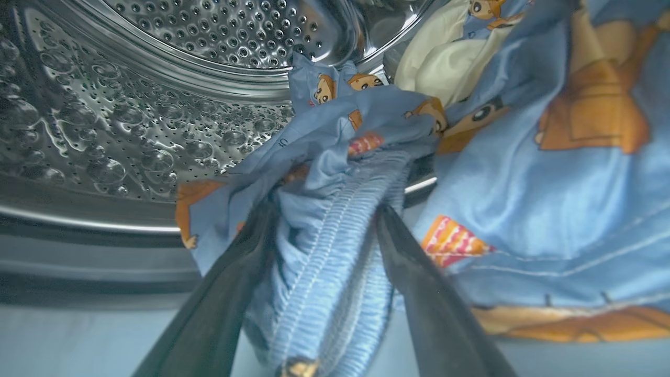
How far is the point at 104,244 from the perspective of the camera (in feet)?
0.406

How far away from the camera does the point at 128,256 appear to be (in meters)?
0.125

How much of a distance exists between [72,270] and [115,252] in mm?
18

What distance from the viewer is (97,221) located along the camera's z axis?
128mm

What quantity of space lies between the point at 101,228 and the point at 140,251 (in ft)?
0.076

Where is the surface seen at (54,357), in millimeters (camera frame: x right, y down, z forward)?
(-110, 61, 92)

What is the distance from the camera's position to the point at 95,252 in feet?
0.396

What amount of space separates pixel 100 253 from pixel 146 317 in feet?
0.135

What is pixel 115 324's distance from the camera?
0.106 metres

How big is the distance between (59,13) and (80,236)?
35.7 cm

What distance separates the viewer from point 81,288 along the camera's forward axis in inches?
4.32

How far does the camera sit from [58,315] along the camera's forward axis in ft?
0.328

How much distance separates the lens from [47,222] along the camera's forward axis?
4.65 inches

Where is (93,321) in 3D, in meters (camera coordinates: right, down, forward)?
(-0.103, 0.051, 0.104)
